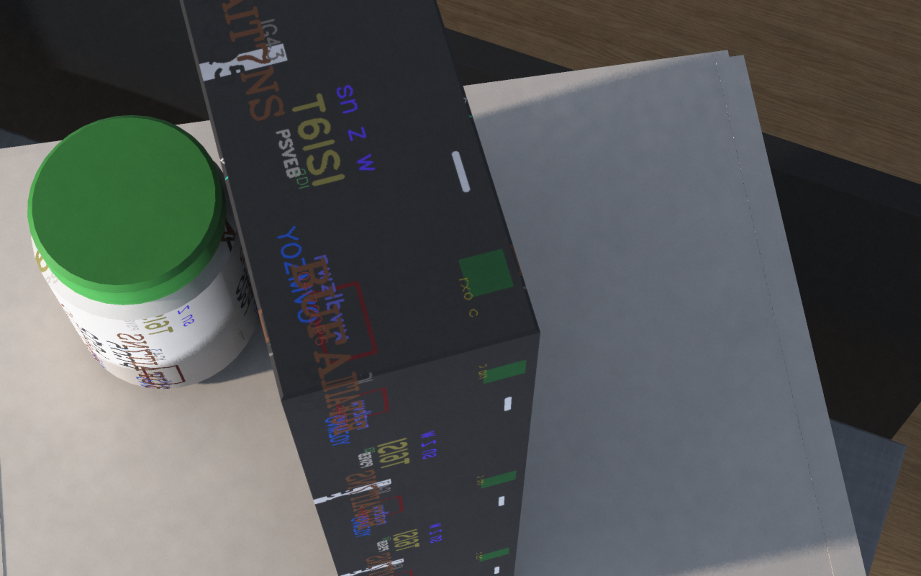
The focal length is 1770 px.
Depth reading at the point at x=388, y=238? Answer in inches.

15.2 inches

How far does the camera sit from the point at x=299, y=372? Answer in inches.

14.7 inches

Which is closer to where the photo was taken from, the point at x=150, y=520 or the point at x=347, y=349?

the point at x=347, y=349

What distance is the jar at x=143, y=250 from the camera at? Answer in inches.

22.9 inches

